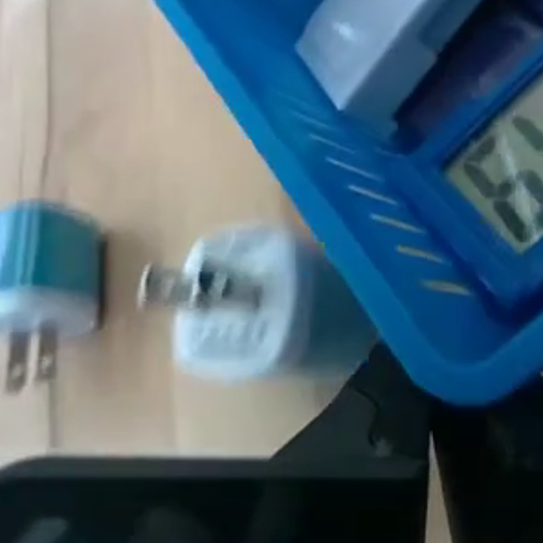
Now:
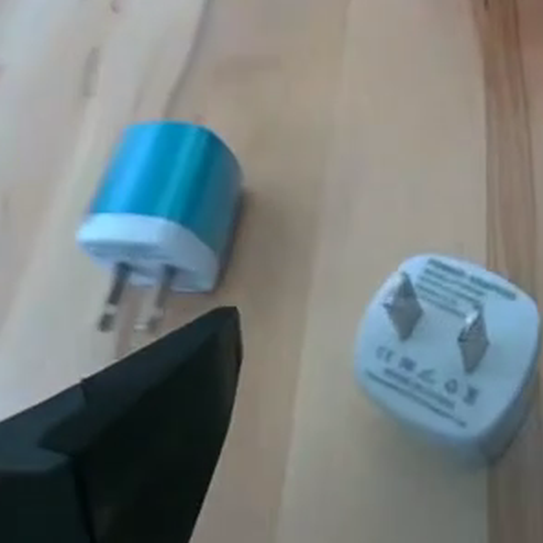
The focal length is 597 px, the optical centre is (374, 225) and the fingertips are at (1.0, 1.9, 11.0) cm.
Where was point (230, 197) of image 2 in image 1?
[90, 245]
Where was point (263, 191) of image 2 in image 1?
[119, 229]
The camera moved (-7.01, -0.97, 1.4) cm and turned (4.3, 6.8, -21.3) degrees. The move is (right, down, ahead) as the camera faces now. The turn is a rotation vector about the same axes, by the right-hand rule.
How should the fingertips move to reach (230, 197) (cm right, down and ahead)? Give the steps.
Same point in image 1: (90, 245)
Lens distortion: small
Corrected for the turn = (90, 245) rotated by (-4.3, -6.8, 21.3) degrees = (4, 167)
Shift in x = 4 − 230 = -226 px
Pixels from centre = 4 − 374 = -370 px
Depth = (focal length × move right − pixels from centre × move ahead) / shift = (597 × (-7.01) − (-370) × 1.4) / (-226) = (-4184.97 − (-518)) / (-226) = -3666.97 / (-226) = 16.2 cm
Right of the camera = (x − centre x) × depth / focal length = (230 − 374) × 16.2 / 597 = -3.9 cm
Down from the camera = (y − centre y) × depth / focal length = (197 − 225) × 16.2 / 597 = -0.8 cm
Offset = (right, down, depth) − fingertips = (-3.9, -0.8, 16.2) − (1.0, 1.9, 11.0) = (-4.9, -2.7, 5.2) cm
Would closing now pinch that exact spot? no
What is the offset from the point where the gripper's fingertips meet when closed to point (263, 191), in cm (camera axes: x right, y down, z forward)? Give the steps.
Same point in image 1: (119, 229)
Lens distortion: small
Corrected for the turn = (119, 229) rotated by (-4.3, -6.8, 21.3) degrees = (42, 163)
Shift in x = 42 − 263 = -221 px
Pixels from centre = 42 − 374 = -332 px
Depth = (focal length × move right − pixels from centre × move ahead) / shift = (597 × (-7.01) − (-332) × 1.4) / (-221) = (-4184.97 − (-464.8)) / (-221) = -3720.17 / (-221) = 16.8 cm
Right of the camera = (x − centre x) × depth / focal length = (263 − 374) × 16.8 / 597 = -3.1 cm
Down from the camera = (y − centre y) × depth / focal length = (191 − 225) × 16.8 / 597 = -1.0 cm
Offset = (right, down, depth) − fingertips = (-3.1, -1.0, 16.8) − (1.0, 1.9, 11.0) = (-4.1, -2.9, 5.8) cm
Would closing now pinch that exact spot? no
